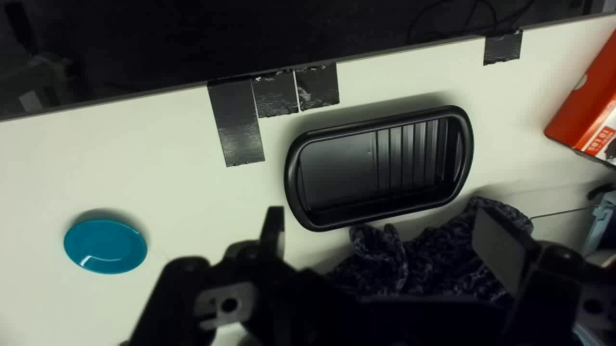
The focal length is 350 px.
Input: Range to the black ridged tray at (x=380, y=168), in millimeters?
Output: approximately 491 millimeters
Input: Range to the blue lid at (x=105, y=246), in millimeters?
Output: approximately 471 millimeters
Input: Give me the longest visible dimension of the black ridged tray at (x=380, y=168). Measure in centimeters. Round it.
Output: approximately 26 centimeters
